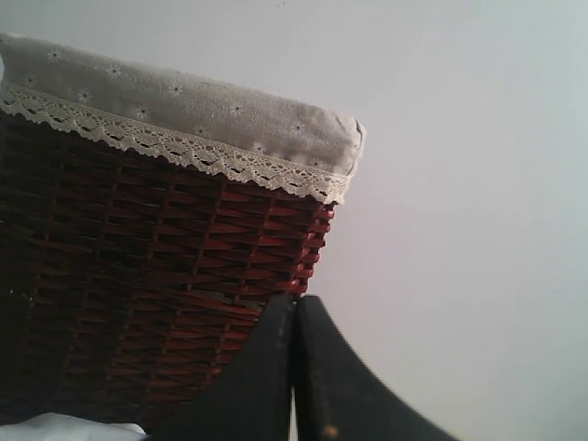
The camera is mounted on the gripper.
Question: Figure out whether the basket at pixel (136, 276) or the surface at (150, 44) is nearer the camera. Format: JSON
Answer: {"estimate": "basket at pixel (136, 276)"}

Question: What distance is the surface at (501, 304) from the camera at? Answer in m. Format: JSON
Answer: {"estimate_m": 0.682}

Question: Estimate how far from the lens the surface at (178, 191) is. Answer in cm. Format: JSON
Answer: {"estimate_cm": 37.7}

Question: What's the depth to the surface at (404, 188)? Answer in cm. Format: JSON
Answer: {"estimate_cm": 65.1}

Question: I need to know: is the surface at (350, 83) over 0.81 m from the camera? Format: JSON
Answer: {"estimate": false}

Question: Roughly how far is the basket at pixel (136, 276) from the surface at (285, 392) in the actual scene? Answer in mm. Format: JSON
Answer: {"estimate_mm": 343}

